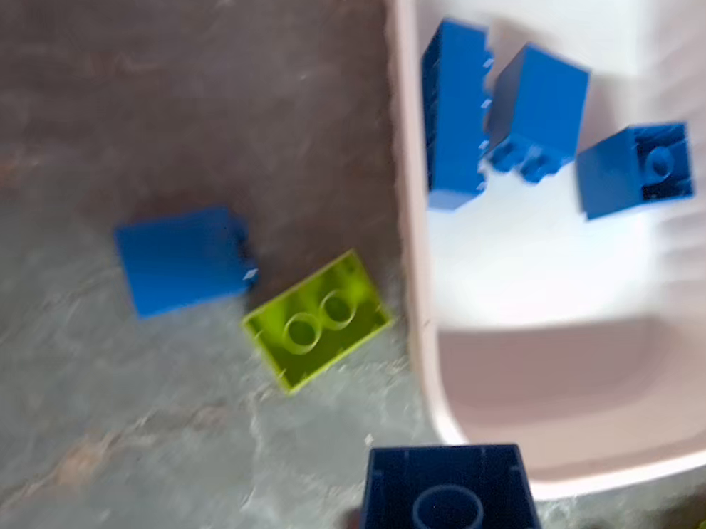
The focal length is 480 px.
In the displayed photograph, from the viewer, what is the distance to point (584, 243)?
0.228 metres

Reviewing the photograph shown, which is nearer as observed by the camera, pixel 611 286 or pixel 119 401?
pixel 119 401

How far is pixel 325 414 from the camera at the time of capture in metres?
0.210

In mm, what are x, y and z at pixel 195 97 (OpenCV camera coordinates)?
(-59, -60, 216)

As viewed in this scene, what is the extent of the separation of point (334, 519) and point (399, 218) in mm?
128

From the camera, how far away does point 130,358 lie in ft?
0.670

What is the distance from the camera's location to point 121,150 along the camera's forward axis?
0.210m

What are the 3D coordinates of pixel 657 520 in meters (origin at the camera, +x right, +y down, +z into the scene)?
(0.166, 0.131, 0.226)

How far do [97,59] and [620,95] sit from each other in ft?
0.763

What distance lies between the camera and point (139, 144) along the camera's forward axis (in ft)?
0.694

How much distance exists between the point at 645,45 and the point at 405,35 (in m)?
0.161

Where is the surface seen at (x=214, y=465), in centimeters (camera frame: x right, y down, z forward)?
(-5.4, 7.7, 20.4)

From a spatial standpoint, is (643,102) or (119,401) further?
(643,102)

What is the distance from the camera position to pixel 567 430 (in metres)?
0.201

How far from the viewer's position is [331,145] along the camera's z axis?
8.68 inches

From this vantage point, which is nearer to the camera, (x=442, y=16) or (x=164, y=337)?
(x=164, y=337)

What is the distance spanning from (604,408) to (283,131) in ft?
0.628

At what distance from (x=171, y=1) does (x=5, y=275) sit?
115mm

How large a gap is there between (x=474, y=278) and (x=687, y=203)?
11.4cm

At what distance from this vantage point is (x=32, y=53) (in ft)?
0.688

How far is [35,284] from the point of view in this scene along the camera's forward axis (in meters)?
0.203
